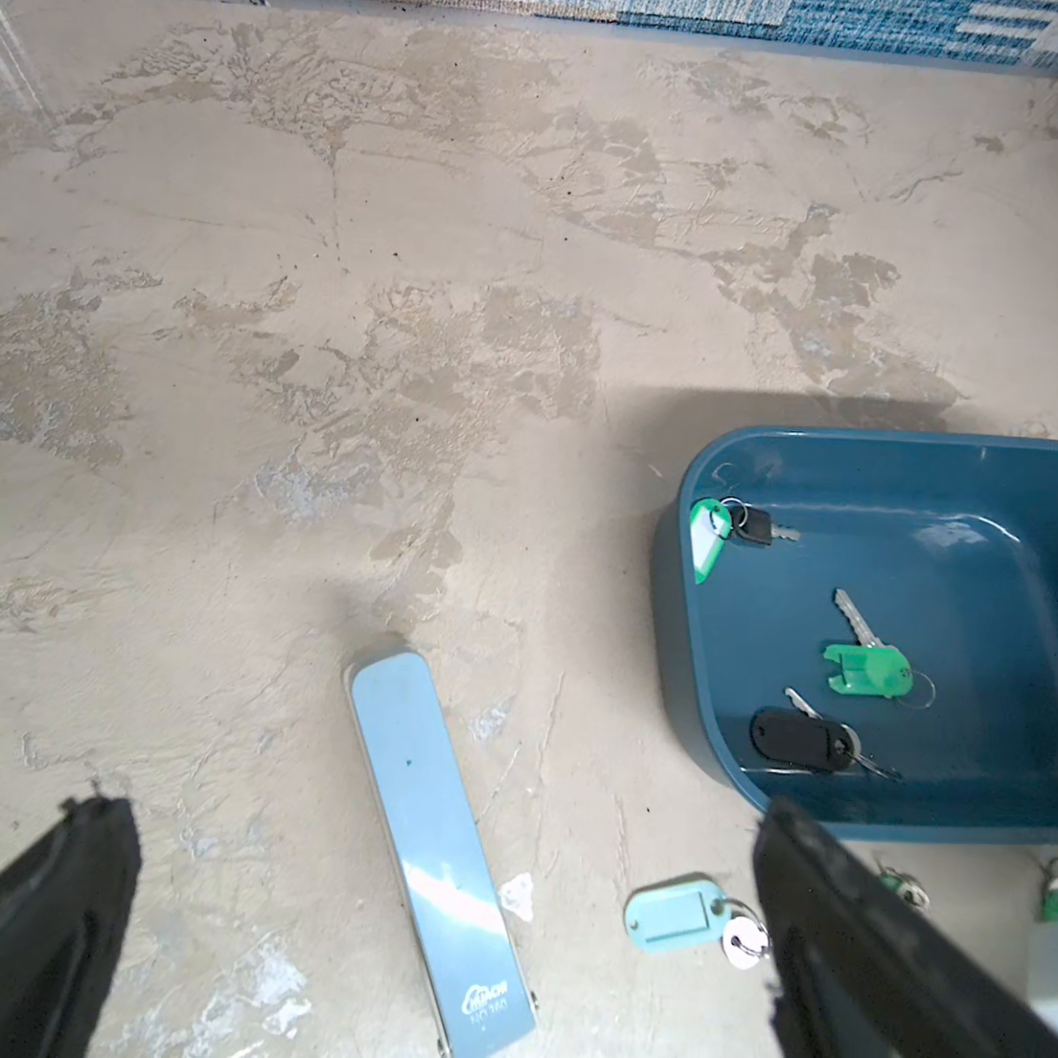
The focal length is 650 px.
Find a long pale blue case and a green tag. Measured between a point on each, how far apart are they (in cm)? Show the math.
Long pale blue case: pixel (483, 1000), depth ≈ 23.2 cm
Green tag: pixel (713, 524), depth ≈ 34.4 cm
Offset across the image ≈ 19.8 cm
Depth offset = 34.4 − 23.2 = 11.2 cm
Straight-line distance = √(offset across the image² + depth offset²) = √(19.8² + 11.2²) = 22.7 cm
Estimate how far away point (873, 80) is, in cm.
48.5
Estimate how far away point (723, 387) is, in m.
0.386
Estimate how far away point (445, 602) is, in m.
0.332
